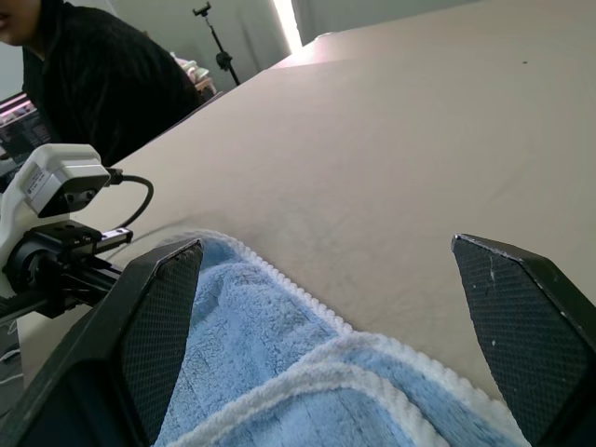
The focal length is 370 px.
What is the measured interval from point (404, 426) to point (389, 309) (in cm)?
6.7

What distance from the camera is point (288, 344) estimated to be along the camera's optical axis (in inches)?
6.68

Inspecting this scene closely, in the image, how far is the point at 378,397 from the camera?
129 millimetres

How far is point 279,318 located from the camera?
0.608 ft

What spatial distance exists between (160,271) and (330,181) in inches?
9.40

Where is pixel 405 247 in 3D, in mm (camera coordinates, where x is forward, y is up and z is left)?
(209, -14, -64)

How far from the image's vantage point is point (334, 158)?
1.079ft

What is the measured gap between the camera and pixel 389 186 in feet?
0.853

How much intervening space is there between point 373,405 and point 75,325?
10.4 cm

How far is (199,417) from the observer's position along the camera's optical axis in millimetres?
161

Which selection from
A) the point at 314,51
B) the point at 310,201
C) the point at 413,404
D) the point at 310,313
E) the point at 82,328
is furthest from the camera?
the point at 314,51

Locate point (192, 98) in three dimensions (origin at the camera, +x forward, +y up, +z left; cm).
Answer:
(94.6, 32.3, 26.2)

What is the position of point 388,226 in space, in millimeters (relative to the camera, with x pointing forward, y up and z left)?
(228, -2, -59)

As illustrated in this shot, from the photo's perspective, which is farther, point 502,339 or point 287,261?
point 287,261

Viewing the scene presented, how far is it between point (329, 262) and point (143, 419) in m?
0.167

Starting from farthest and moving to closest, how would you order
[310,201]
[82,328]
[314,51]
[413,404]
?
[314,51] > [310,201] > [413,404] > [82,328]

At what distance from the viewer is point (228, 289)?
0.218m

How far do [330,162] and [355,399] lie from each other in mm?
228

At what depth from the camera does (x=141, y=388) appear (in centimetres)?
6.3

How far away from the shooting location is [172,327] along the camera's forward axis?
79mm

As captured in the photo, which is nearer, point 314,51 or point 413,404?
point 413,404

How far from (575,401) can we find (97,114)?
3.318 feet

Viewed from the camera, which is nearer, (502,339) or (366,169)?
(502,339)
